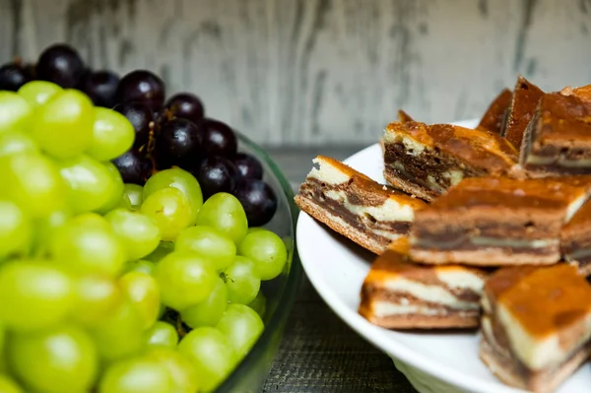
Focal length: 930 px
| the dark purple grape near [60, 66]-the layered cake slice near [356, 204] closer to camera | The layered cake slice |
| dist the dark purple grape near [60, 66] to the layered cake slice near [356, 204] | 16.4 cm |
| the spot at [416, 318] behind the green grape near [88, 246] (depth) | 4.9 cm |
| closer to camera (the spot at [75, 250] vs the spot at [180, 67]) | The spot at [75, 250] |
